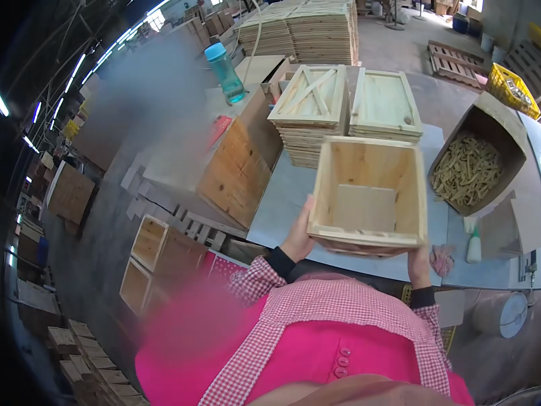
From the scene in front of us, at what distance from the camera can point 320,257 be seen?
0.69 metres

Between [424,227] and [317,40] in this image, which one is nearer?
[424,227]

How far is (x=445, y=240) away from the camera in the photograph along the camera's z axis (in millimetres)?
580

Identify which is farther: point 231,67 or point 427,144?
point 427,144

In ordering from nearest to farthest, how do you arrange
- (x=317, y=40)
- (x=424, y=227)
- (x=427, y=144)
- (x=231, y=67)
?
1. (x=424, y=227)
2. (x=231, y=67)
3. (x=427, y=144)
4. (x=317, y=40)

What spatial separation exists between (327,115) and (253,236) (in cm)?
53.7

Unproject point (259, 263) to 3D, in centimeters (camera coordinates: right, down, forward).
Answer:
(-2.4, 12.4, 41.5)

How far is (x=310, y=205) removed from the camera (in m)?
0.42

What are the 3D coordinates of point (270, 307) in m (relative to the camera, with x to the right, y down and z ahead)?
(-0.004, 0.140, 0.257)

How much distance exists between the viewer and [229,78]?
64.4 cm

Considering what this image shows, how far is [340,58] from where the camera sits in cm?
130.5

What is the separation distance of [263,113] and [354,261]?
0.68m

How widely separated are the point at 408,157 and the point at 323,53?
1.41m

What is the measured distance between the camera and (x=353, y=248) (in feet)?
1.64

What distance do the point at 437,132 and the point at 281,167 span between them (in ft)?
2.75

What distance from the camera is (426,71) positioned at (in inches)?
68.25

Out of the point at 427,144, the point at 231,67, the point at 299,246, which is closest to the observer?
the point at 299,246

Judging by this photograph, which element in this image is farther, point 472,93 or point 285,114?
point 472,93

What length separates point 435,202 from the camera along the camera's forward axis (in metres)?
0.64

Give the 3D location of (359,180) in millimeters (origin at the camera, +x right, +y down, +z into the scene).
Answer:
(259, -64, 566)

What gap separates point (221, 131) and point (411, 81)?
1.25 m

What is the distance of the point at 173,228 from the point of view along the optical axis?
0.94 metres

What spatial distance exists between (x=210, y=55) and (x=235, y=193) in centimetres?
49.4
